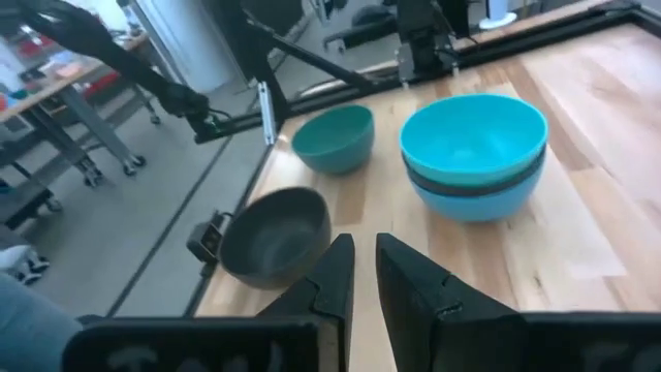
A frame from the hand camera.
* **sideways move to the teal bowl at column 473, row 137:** Right by 178 mm.
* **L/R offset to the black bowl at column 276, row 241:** Left by 90 mm.
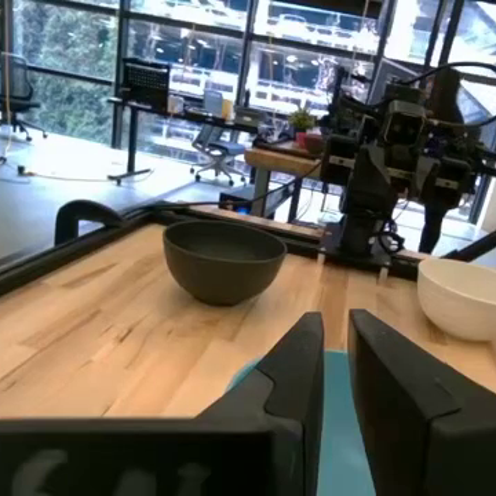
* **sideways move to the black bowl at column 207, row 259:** Left by 103 mm.
